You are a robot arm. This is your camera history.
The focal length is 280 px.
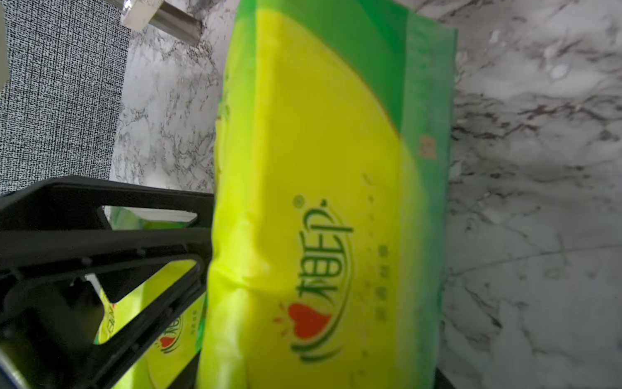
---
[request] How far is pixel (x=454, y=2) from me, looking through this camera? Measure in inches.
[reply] 4.8 in
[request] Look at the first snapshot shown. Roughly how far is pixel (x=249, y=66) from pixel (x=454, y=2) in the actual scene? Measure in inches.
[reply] 4.3 in
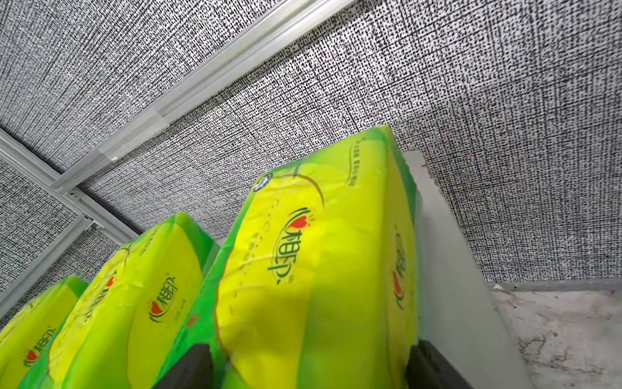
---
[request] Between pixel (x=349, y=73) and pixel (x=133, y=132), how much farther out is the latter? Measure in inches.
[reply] 3.9 in
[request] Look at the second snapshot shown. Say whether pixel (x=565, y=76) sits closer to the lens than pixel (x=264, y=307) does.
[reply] no
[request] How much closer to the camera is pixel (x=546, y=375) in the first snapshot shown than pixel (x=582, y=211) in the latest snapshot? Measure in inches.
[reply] 10.4 in
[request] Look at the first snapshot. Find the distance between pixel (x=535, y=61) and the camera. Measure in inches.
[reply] 4.0 in
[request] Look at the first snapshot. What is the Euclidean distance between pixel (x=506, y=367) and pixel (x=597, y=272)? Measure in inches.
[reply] 1.6 in
